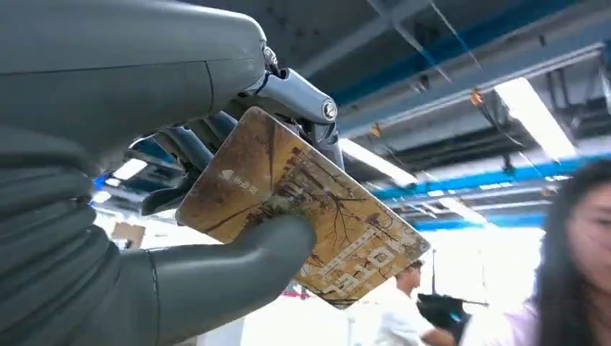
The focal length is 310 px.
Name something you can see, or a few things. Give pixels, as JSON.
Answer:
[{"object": "card", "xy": [302, 209]}]

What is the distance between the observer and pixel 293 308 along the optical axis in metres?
0.437

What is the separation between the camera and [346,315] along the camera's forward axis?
495 millimetres
